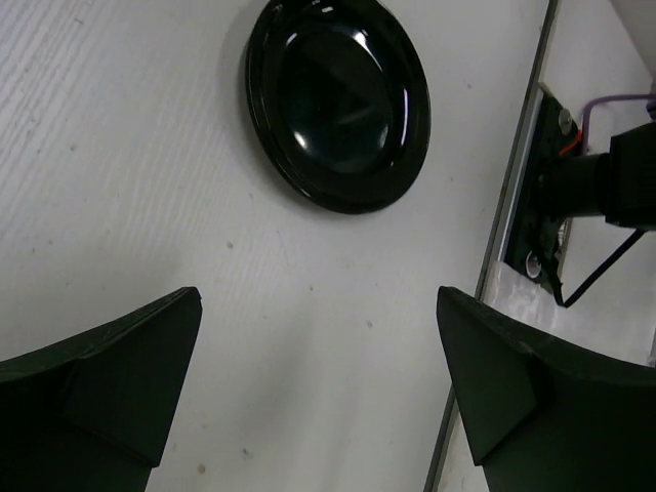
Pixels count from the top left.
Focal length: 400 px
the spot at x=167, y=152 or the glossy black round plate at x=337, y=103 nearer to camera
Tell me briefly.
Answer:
Should be the spot at x=167, y=152.
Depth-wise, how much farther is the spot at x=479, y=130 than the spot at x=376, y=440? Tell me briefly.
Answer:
The spot at x=479, y=130 is farther by 0.063 meters.
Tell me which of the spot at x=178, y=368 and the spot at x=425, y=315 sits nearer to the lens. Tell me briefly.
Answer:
The closer one is the spot at x=178, y=368.
